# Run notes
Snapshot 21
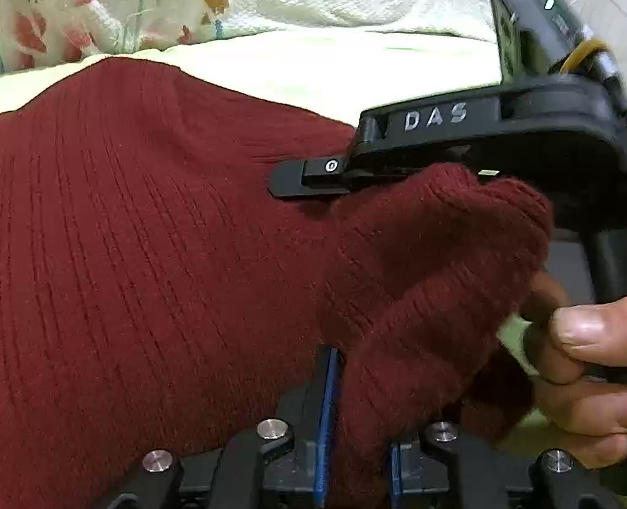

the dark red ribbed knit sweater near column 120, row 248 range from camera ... 13.8 cm
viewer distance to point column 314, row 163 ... 15.8 cm
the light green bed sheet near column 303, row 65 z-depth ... 33.0 cm
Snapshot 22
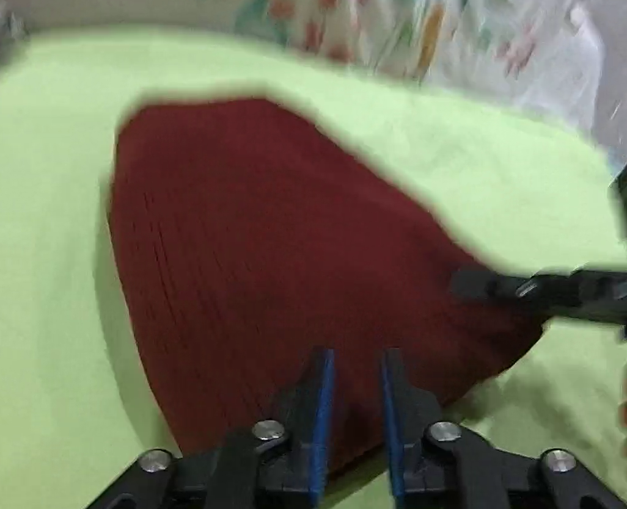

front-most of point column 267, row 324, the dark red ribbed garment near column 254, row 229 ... Point column 267, row 324
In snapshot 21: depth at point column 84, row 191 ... 15.0 cm
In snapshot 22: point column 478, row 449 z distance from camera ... 6.2 cm
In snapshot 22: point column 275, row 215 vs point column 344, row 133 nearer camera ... Point column 275, row 215
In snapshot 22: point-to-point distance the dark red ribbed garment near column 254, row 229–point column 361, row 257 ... 5.3 cm
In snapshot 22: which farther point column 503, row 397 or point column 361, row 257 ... Point column 503, row 397
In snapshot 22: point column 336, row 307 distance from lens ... 15.5 cm
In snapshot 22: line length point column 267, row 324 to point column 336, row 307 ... 3.0 cm
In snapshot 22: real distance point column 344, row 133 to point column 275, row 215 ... 26.3 cm
